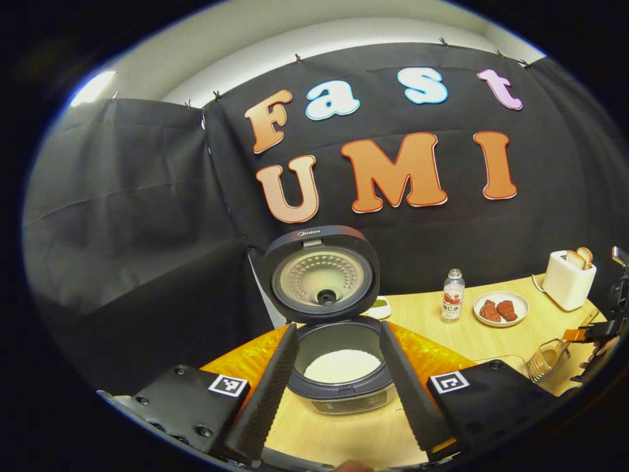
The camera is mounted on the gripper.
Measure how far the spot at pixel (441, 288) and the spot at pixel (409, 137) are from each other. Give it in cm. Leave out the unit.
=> 69.8
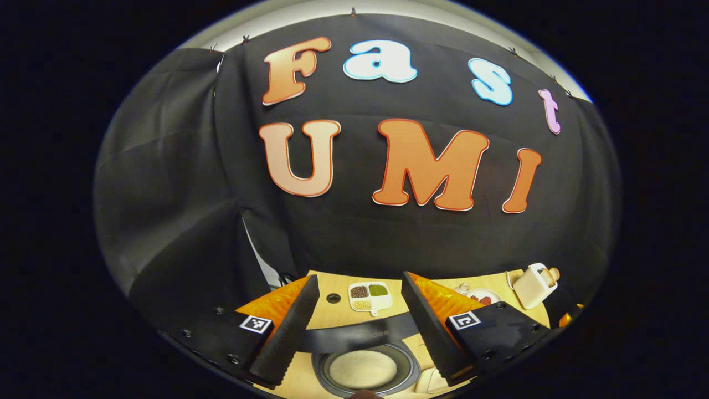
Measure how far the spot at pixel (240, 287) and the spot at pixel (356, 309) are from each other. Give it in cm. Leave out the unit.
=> 66.0
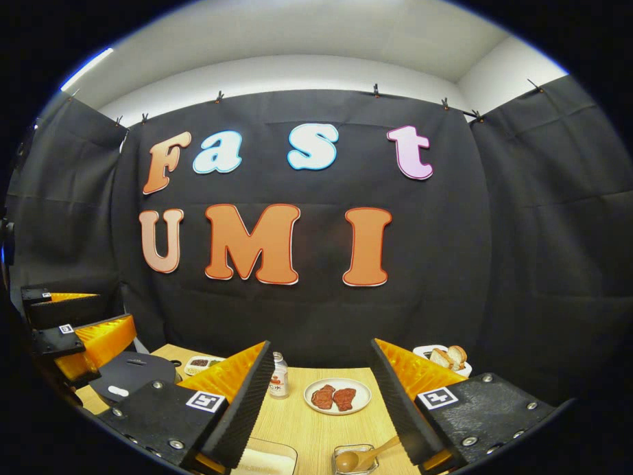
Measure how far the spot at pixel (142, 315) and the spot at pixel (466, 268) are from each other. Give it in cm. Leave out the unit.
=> 142.3
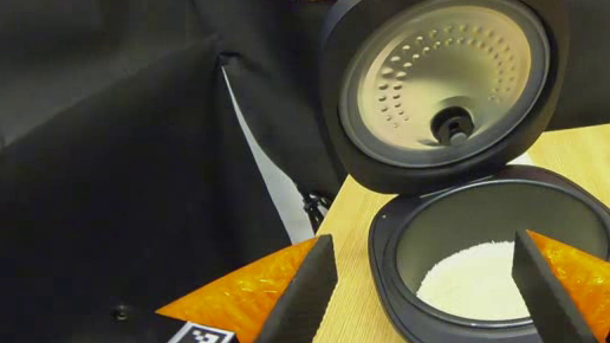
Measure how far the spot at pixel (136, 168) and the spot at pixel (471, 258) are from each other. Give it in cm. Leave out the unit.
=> 68.2
